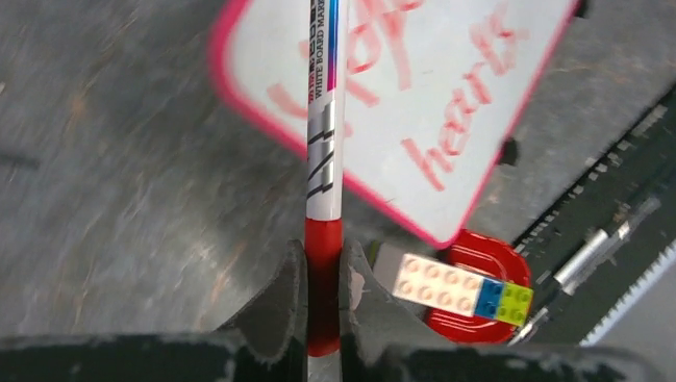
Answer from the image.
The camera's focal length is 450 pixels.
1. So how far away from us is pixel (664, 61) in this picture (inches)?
17.8 in
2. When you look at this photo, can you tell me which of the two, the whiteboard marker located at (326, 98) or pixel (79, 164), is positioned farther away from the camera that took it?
pixel (79, 164)
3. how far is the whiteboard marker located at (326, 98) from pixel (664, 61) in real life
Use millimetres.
481 mm
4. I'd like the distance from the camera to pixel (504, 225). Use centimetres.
42.0 cm
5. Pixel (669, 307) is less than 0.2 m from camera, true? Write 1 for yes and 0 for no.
0
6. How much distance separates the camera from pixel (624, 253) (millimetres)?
442 mm
